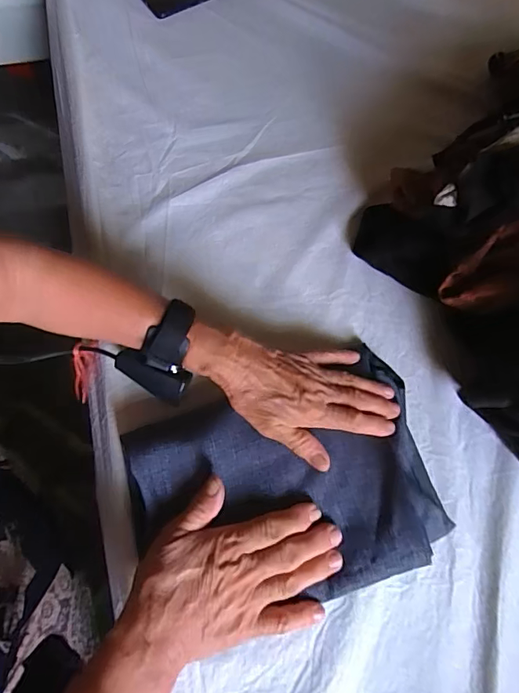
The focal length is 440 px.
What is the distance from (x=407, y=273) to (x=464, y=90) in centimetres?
30.6

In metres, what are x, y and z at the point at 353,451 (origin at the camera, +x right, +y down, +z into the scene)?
(0.077, 0.084, 0.424)

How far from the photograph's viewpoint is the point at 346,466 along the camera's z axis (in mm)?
419

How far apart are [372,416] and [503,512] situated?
0.144m

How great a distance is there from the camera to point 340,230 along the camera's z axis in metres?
0.537

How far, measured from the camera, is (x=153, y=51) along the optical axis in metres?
0.568

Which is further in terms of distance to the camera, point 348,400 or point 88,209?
point 88,209

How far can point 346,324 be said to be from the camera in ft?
1.635

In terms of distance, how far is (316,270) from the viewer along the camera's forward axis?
51.7cm

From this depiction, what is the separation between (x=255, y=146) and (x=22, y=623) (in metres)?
0.566

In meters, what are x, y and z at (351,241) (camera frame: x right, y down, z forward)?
(0.105, -0.129, 0.533)

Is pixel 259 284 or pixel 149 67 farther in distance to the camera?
pixel 149 67

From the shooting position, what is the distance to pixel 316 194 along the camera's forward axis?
1.794 feet

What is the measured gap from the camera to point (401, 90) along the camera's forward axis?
61.5cm

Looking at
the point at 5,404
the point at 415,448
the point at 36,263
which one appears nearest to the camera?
the point at 36,263

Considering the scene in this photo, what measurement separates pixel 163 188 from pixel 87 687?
457 mm

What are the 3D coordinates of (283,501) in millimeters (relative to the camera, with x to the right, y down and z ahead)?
(15, 121, 403)

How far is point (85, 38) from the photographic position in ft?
1.785

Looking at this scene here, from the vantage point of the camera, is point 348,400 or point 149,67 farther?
point 149,67

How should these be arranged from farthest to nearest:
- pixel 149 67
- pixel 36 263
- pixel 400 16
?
1. pixel 400 16
2. pixel 149 67
3. pixel 36 263

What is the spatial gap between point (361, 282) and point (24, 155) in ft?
3.270

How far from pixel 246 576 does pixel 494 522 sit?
0.237 meters

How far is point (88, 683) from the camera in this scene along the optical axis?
31.3cm
